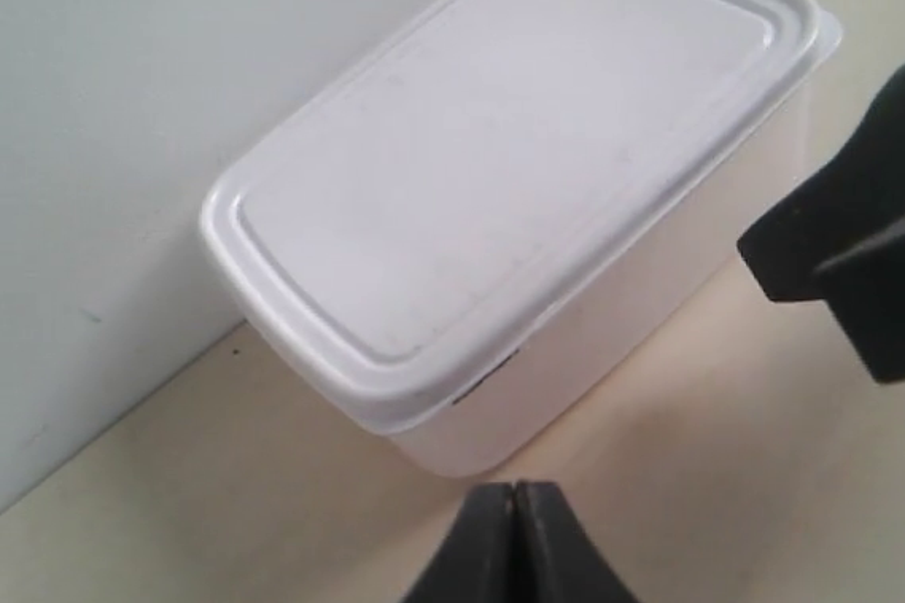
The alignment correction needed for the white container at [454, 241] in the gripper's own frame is 16 millimeters to the left and 19 millimeters up.
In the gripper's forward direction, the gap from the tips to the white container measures 112 millimeters.
